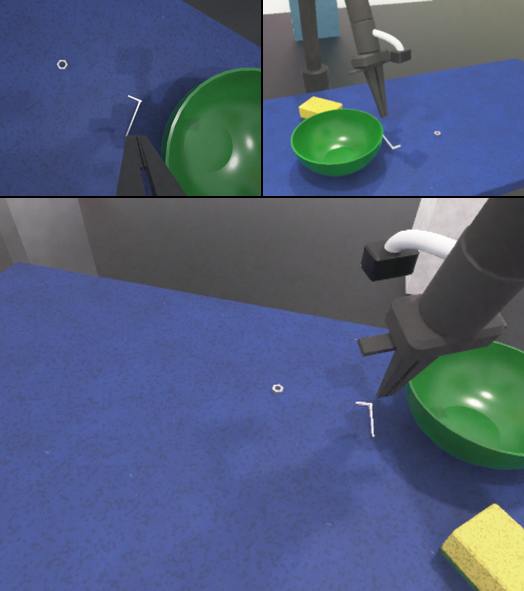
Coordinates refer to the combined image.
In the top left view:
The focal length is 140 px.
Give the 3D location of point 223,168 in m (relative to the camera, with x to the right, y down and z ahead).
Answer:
(0.133, 0.102, 0.208)

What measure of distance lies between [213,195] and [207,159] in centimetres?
4.3

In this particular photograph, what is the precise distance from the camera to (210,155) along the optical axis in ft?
0.679

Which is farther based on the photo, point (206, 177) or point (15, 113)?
point (206, 177)

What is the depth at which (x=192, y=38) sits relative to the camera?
226 millimetres

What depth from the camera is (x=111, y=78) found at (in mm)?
200

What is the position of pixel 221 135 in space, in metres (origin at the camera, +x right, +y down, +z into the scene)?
(0.134, 0.056, 0.213)

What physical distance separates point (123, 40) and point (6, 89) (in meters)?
0.178

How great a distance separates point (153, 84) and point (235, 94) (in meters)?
0.107

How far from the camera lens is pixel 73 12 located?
7.92 inches

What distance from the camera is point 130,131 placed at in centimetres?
19.7

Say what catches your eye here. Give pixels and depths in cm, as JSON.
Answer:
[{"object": "bowl", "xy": [235, 136], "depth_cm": 21.4}, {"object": "hex key", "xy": [134, 113], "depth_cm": 19.7}, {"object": "nut", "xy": [61, 62], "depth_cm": 18.8}]

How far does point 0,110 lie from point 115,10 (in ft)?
0.711

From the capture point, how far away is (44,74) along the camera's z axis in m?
0.186

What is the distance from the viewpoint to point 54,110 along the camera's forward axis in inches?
7.25

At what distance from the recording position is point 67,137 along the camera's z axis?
18.3cm
